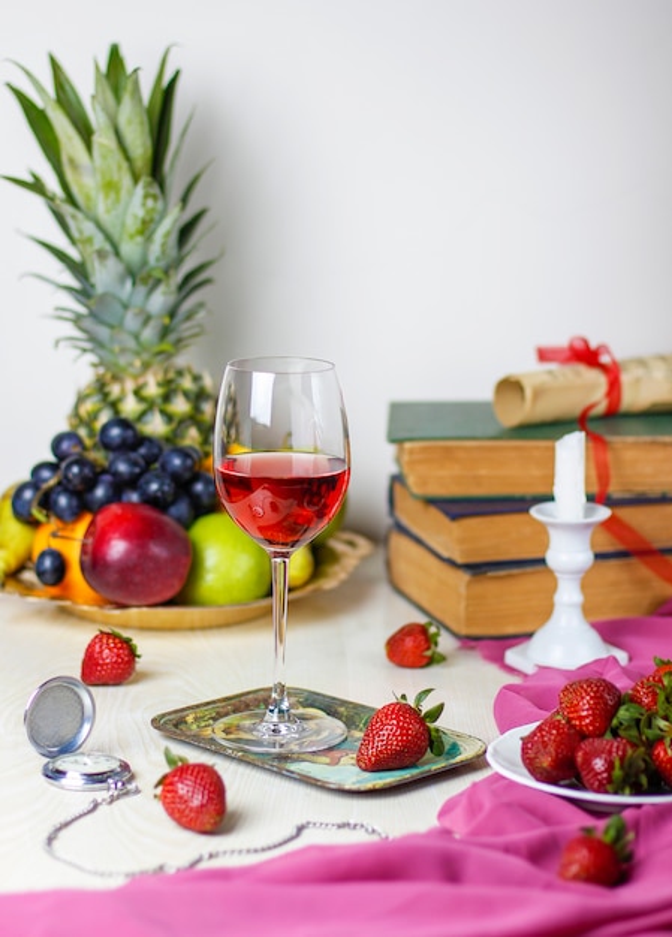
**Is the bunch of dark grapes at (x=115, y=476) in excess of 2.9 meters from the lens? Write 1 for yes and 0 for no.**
0

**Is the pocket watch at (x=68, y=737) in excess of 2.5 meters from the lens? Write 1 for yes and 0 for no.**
0

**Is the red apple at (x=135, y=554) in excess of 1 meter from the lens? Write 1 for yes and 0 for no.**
1

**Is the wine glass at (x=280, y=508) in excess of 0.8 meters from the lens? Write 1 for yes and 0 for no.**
1

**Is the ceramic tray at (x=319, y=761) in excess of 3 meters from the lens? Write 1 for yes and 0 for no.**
0

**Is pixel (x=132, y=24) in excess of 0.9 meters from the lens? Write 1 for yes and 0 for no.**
1

